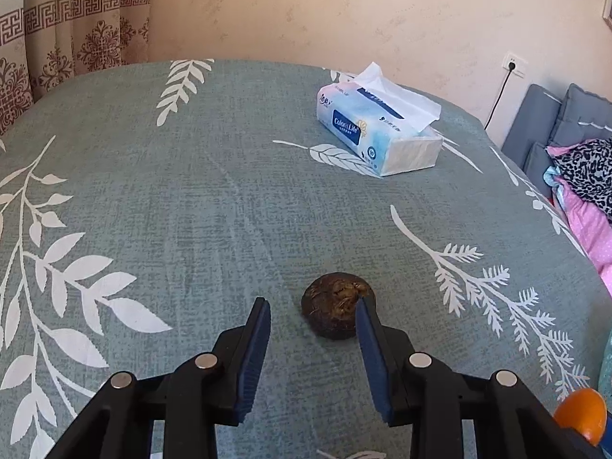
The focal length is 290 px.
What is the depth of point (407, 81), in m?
1.034
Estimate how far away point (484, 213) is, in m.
0.280
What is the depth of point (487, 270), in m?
0.222
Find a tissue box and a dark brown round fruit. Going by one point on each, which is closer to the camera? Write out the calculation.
Tissue box: pixel (380, 126), depth ≈ 26.0 cm
Dark brown round fruit: pixel (328, 303), depth ≈ 15.4 cm
Comparison: 15.4 < 26.0
Closer: dark brown round fruit
